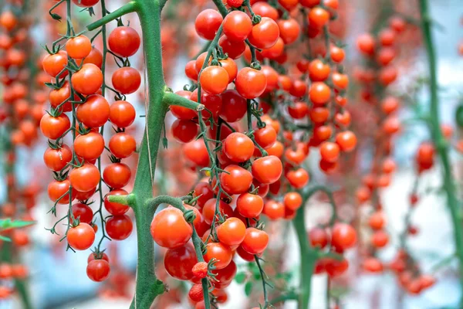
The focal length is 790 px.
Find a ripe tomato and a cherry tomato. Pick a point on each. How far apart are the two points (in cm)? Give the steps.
Ripe tomato: at (169, 225), depth ≈ 63.0 cm
Cherry tomato: at (81, 236), depth ≈ 67.0 cm
Difference across the image ≈ 7.9 cm
Depth difference = 67.0 - 63.0 = 4.0 cm
Distance = sqrt(difference across the image^2 + depth difference^2) = sqrt(7.9^2 + 4.0^2) = 8.9 cm
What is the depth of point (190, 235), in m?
0.64
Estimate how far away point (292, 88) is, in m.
0.89
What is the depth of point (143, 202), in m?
0.69
